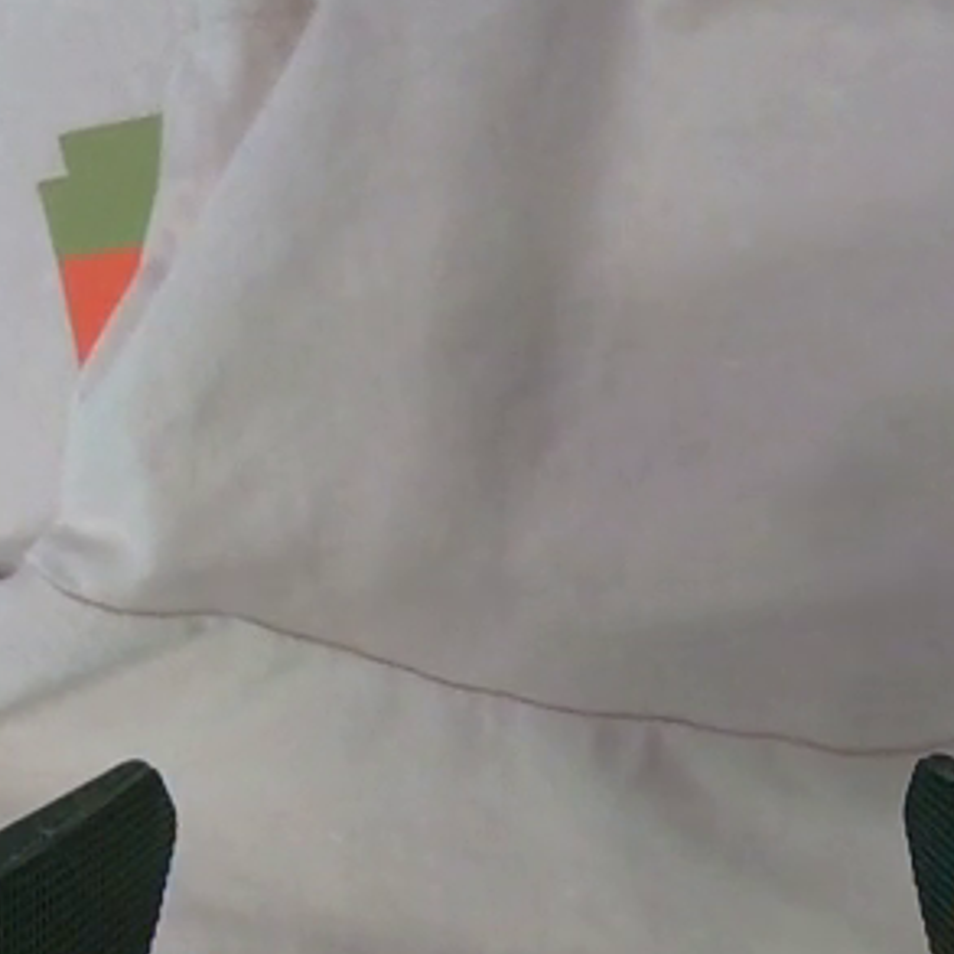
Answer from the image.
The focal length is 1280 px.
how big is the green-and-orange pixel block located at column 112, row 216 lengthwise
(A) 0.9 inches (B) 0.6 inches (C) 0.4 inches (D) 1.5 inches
(D) 1.5 inches
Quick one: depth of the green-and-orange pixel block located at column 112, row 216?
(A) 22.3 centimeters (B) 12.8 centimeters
(A) 22.3 centimeters
